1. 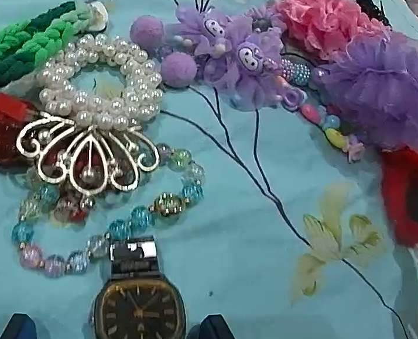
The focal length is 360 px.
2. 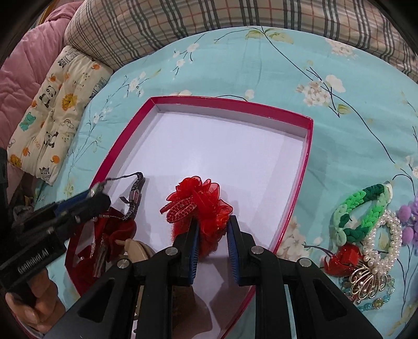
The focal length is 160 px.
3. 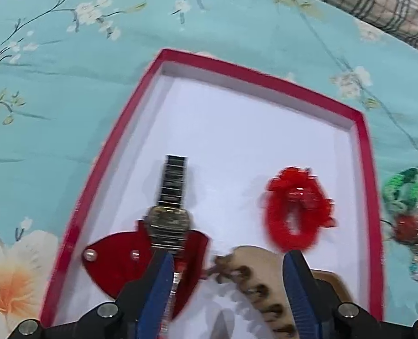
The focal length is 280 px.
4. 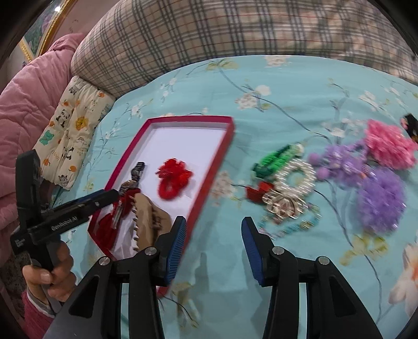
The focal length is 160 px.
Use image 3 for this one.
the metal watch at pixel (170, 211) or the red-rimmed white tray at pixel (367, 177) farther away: The red-rimmed white tray.
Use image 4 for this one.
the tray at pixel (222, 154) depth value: 9.3 in.
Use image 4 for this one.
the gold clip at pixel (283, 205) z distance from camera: 6.8 in.
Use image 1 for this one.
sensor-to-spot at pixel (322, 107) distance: 7.9 in.
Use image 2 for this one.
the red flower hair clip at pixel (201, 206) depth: 4.3 in.
